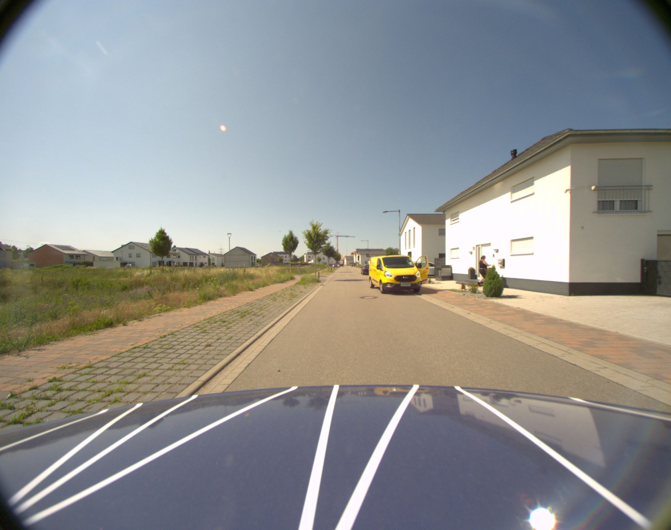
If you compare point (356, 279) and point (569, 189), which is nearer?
point (569, 189)

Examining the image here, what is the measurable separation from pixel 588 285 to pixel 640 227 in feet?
9.12

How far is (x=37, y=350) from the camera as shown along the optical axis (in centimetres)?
432

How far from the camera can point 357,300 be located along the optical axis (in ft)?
35.9

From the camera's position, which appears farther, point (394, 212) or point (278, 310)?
point (394, 212)

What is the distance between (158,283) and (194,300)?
14.7m

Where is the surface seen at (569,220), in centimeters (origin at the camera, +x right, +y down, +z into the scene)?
(862, -173, 872)

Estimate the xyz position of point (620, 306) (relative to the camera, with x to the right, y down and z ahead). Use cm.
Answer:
(881, 120, 731)

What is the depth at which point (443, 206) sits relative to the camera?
1824cm

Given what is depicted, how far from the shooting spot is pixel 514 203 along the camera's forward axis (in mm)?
11538

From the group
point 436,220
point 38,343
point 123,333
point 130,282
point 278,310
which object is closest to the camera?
point 38,343

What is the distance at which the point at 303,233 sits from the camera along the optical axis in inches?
909

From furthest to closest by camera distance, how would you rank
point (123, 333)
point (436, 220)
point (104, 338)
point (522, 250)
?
point (436, 220)
point (522, 250)
point (123, 333)
point (104, 338)

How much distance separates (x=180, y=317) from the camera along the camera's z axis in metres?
7.25

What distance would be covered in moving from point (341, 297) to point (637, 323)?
924 cm

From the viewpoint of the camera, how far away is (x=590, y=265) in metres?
8.71

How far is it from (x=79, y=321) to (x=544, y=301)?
14432mm

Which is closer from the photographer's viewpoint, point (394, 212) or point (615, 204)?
point (615, 204)

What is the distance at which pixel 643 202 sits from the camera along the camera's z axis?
8.62 m

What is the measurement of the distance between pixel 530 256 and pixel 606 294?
2.71 meters

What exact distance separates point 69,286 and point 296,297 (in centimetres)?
2006

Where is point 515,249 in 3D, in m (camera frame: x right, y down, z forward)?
(8.77, -0.91, 11.59)

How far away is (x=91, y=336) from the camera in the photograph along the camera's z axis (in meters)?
5.23
